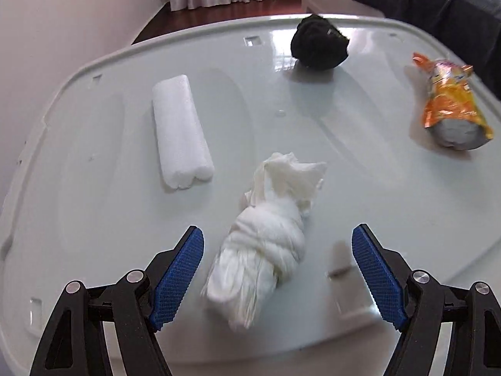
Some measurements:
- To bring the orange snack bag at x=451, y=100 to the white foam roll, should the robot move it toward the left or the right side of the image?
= left
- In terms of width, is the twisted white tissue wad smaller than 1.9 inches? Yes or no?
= Yes
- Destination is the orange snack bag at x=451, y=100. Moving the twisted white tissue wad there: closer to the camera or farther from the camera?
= farther
